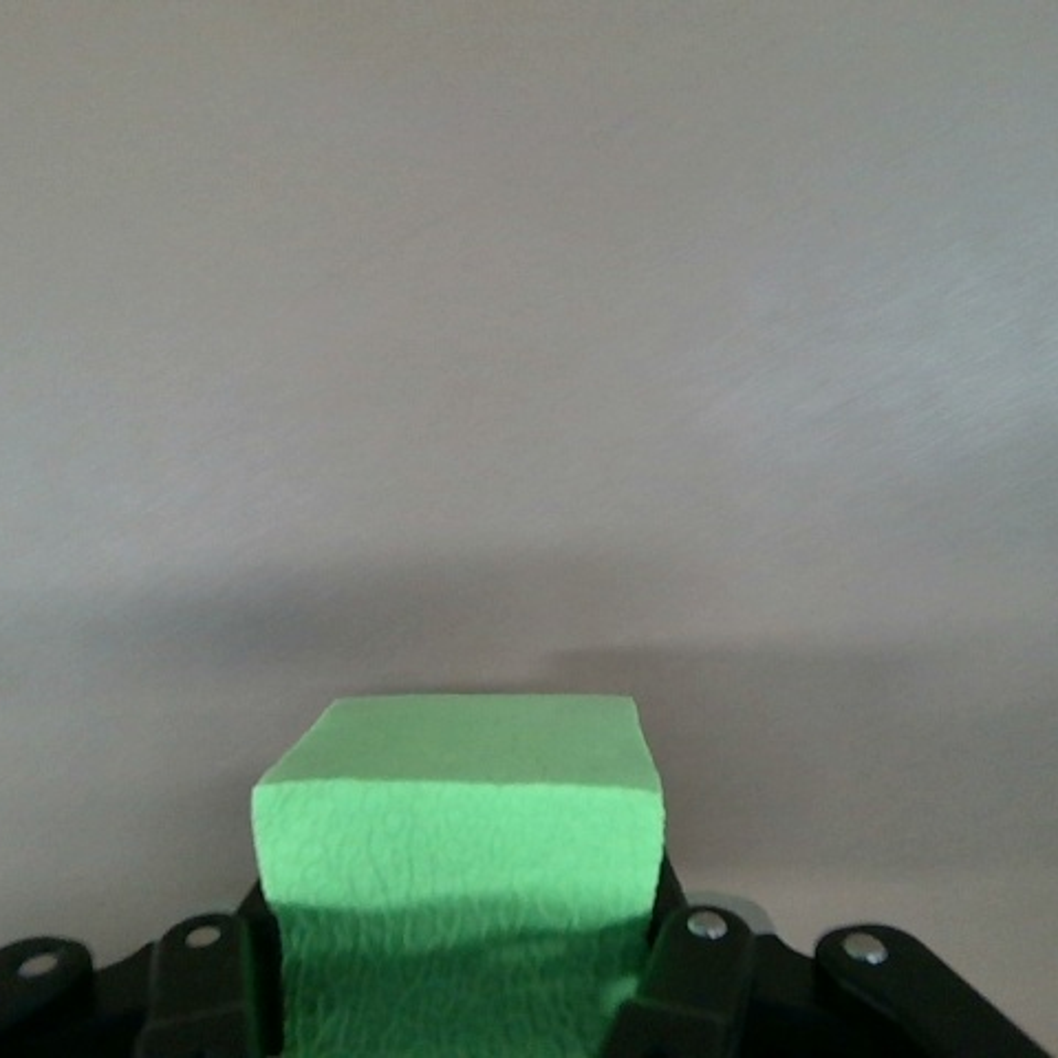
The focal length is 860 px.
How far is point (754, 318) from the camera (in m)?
0.221
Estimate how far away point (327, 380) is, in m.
0.235
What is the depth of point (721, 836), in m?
0.231
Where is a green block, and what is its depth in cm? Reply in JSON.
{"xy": [457, 847], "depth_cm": 11.9}
